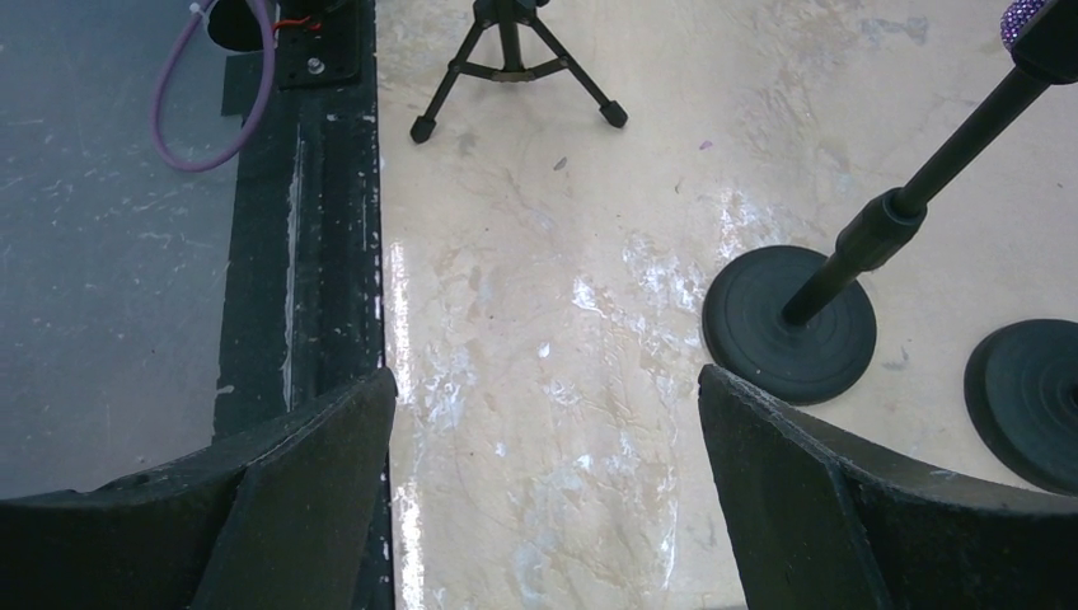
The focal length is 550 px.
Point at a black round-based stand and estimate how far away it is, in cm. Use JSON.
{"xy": [1023, 361], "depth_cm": 33.9}
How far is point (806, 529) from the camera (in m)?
0.087
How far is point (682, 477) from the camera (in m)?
0.339
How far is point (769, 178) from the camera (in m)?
0.412
